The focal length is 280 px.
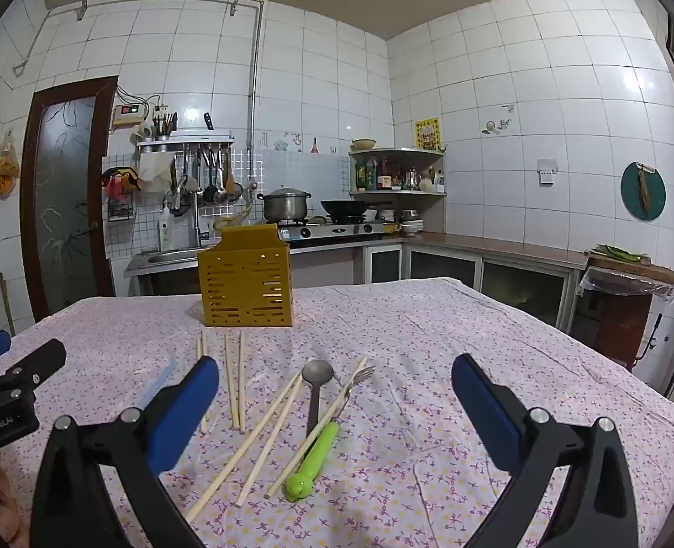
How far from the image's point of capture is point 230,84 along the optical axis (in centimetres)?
142.6

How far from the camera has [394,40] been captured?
2011 mm

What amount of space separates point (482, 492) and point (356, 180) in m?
2.18

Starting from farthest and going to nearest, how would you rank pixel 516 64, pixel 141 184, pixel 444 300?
pixel 516 64, pixel 141 184, pixel 444 300

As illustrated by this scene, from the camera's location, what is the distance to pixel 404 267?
1717mm

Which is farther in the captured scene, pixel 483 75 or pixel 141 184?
pixel 483 75

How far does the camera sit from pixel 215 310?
0.43 meters

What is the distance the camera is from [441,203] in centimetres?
205.2

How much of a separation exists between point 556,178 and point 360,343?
175.6 cm

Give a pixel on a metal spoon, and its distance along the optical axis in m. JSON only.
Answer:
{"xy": [316, 392], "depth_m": 0.273}

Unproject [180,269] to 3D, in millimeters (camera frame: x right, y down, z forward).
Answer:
(-661, -17, 1057)

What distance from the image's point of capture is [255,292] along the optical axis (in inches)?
17.13

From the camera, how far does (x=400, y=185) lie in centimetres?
202.0

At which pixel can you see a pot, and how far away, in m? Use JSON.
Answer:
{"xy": [285, 204], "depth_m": 1.422}

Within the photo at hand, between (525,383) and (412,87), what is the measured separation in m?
2.55

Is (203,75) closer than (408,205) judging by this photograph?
Yes

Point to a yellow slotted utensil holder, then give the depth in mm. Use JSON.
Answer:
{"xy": [246, 284], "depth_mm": 431}

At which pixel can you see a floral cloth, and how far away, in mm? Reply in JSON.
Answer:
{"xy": [447, 339], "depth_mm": 375}

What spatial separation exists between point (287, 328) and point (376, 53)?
2752 mm

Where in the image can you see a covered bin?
(625,312)

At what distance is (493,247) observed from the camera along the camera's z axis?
133.0 centimetres

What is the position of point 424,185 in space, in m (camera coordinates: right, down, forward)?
(0.650, -0.650, 1.940)

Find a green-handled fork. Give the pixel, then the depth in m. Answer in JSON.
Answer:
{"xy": [322, 449], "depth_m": 0.185}
